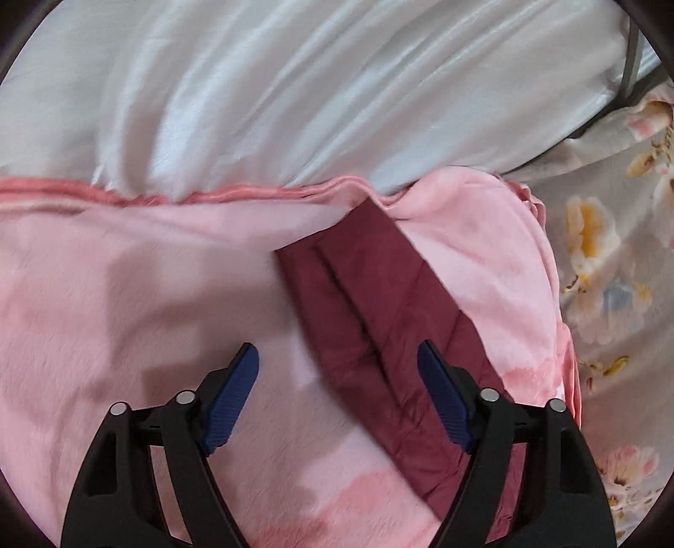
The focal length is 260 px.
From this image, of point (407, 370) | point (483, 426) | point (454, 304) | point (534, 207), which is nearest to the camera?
point (483, 426)

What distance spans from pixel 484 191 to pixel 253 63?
294 millimetres

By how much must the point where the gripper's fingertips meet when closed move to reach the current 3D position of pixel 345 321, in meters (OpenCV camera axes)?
(0.005, -0.009, 0.006)

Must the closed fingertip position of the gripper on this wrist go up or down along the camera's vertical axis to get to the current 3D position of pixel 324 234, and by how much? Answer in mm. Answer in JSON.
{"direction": "up", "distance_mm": 58}

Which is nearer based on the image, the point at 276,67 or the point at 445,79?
the point at 276,67

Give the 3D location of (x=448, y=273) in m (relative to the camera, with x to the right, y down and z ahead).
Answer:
(0.093, 0.001, 0.202)

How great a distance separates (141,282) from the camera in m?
0.100

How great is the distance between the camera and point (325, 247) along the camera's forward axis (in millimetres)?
148

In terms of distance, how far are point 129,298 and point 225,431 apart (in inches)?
3.05

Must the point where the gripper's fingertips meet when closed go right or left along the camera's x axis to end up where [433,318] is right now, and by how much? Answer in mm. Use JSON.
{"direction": "right", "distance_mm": 64}

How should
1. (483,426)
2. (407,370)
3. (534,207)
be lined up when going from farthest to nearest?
(534,207) > (407,370) > (483,426)

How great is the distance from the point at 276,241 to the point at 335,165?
80 millimetres

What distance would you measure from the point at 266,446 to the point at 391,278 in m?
0.116

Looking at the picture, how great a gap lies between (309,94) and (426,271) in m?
0.139

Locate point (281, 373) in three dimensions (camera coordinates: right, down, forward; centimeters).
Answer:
(-2.7, 4.9, 11.7)

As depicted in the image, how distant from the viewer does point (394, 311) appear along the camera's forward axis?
148 mm

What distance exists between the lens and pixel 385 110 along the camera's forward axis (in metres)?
0.155

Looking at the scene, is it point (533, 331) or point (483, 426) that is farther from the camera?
point (533, 331)

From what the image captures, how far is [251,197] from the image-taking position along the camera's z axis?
0.165 m

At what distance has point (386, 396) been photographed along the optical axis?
0.417 feet

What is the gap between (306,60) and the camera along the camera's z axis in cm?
10.2

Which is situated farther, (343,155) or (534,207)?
(534,207)

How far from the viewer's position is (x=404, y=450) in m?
0.118

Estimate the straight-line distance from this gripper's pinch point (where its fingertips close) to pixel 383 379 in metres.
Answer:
0.035

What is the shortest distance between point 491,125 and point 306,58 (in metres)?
0.219

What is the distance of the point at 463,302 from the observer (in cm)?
20.1

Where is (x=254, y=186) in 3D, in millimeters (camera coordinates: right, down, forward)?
(-56, -58, 164)
